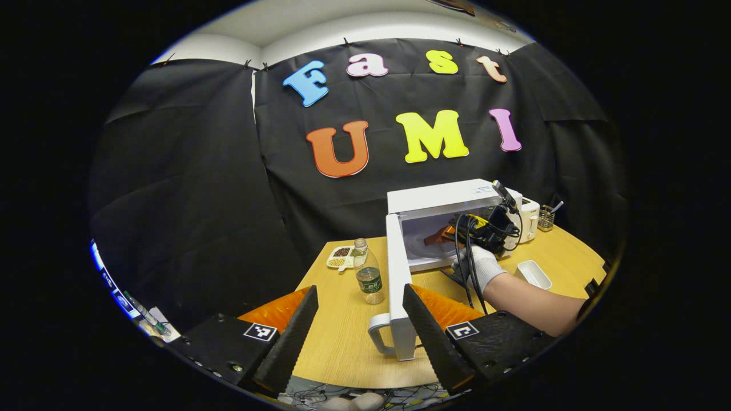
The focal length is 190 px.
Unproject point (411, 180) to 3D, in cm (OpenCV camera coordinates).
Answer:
(23.8, -15.6, 87.6)

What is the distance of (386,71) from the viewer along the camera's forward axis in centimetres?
72.5

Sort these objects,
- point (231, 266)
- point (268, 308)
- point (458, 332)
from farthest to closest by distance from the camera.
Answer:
point (231, 266)
point (268, 308)
point (458, 332)

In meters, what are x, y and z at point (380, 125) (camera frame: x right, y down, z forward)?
(0.082, -0.460, 0.818)

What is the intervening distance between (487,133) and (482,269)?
35.26 inches

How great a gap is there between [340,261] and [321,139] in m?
0.649

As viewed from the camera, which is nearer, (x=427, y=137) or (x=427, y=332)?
(x=427, y=332)

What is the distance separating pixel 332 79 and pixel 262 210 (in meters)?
0.866

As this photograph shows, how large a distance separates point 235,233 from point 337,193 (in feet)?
1.759

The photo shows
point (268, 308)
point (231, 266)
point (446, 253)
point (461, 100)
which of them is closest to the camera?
point (268, 308)

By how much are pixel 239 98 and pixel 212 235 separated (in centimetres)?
76.8

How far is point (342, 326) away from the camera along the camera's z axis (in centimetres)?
34.9

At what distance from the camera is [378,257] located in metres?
0.657

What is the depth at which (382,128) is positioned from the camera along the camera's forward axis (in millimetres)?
822

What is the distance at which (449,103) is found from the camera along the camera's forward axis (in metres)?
0.760

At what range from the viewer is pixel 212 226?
1.785 ft

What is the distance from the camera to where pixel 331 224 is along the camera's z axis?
926mm

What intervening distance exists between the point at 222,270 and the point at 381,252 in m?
0.678

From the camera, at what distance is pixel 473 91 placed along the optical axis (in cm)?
68.7

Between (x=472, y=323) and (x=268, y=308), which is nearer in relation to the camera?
(x=472, y=323)

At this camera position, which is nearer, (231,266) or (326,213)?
(231,266)

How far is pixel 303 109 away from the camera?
78.6 cm

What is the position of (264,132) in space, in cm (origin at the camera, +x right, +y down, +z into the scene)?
(-51.6, -44.5, 77.7)
